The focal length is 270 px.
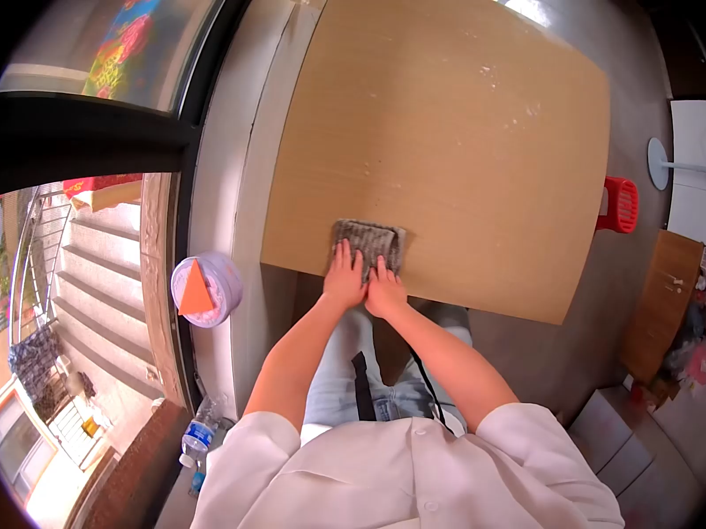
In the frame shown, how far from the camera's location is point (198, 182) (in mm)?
442

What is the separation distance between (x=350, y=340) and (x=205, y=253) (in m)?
0.364

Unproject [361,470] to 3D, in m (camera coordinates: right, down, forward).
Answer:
(0.005, 0.176, 0.183)

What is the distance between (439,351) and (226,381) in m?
0.498

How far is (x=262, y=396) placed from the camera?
0.277 m

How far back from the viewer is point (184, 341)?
0.513 m

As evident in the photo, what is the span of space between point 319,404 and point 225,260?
318 millimetres

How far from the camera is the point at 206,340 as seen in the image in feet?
1.769

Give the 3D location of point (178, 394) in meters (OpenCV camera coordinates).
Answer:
(-0.515, 0.373, 0.606)

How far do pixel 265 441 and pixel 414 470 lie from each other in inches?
5.70

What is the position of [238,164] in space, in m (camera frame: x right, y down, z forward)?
(-0.205, -0.178, 0.430)

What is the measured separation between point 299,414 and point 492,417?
226 millimetres

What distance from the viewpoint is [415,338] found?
40.4cm

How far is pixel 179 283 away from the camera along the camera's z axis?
0.427 metres

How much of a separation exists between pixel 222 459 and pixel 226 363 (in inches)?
16.00

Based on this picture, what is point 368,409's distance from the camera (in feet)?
1.271

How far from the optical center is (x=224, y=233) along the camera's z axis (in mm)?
467

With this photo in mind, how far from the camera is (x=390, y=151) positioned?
556 millimetres
